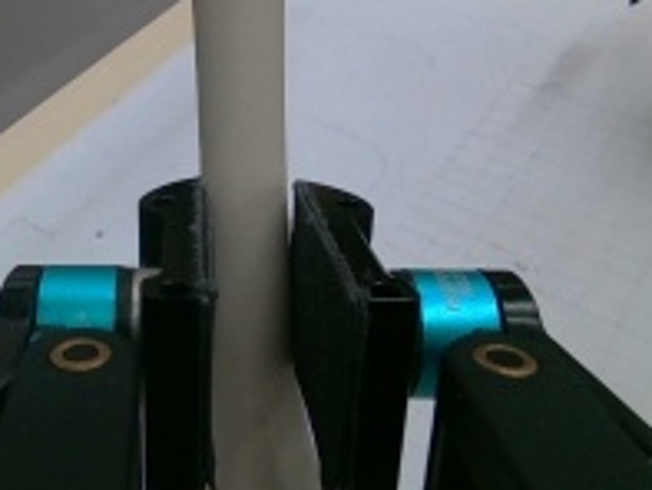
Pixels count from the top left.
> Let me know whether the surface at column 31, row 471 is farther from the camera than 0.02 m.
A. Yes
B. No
A
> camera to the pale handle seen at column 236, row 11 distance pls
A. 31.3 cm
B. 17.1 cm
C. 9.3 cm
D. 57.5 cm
C
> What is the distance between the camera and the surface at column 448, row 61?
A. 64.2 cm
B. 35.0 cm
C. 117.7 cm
A
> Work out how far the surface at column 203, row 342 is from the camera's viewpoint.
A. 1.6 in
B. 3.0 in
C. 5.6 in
B
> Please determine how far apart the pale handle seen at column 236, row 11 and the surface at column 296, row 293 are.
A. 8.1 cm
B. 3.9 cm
B
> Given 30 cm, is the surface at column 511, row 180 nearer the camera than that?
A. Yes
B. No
B
